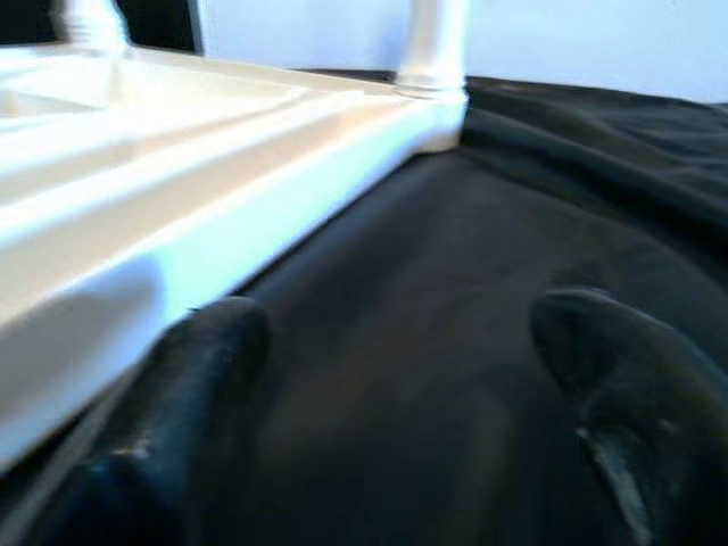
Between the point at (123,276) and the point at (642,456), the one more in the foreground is the point at (642,456).
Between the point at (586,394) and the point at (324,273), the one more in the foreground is the point at (586,394).
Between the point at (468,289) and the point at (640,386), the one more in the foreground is the point at (640,386).
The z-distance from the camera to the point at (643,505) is 2.6 inches.
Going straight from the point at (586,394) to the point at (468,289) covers 3.5 inches.
